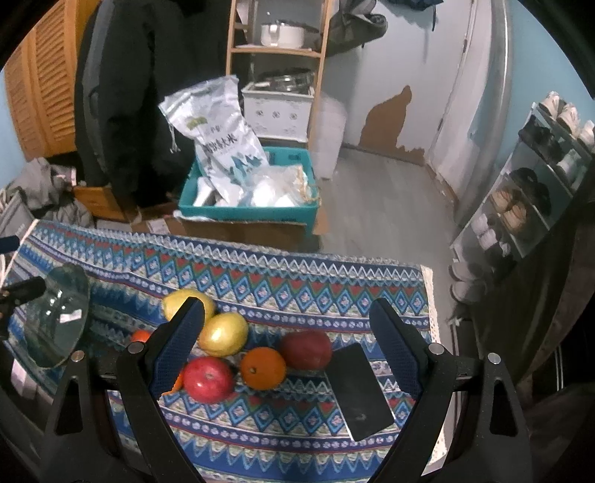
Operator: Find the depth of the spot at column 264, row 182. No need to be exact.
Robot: Around 57 centimetres.
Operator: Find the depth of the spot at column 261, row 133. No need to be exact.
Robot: Around 70 centimetres.
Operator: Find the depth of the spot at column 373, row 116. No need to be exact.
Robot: Around 132 centimetres.
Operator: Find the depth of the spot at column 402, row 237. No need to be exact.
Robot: Around 102 centimetres.
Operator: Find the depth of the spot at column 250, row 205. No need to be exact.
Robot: Around 56 centimetres.
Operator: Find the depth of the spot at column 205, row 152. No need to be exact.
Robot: Around 53 centimetres.
